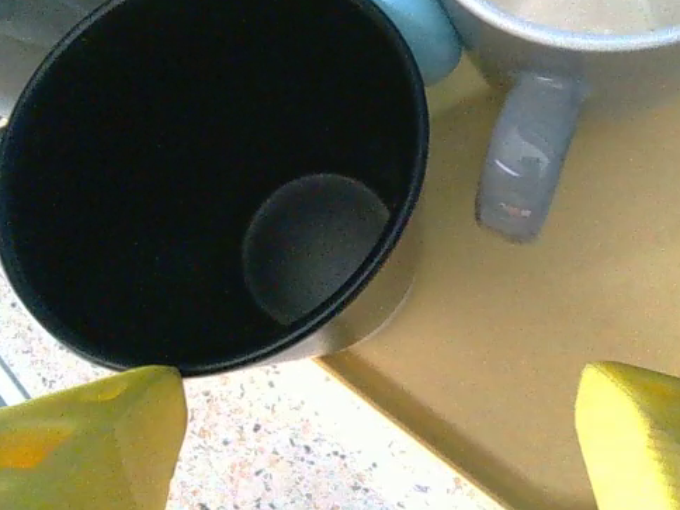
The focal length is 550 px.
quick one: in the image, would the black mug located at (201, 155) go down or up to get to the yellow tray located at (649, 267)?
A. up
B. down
B
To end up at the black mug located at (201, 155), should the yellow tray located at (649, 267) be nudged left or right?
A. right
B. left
B
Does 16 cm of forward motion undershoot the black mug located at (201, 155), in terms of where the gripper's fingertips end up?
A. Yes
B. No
B
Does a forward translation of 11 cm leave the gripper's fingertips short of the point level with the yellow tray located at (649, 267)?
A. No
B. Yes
A
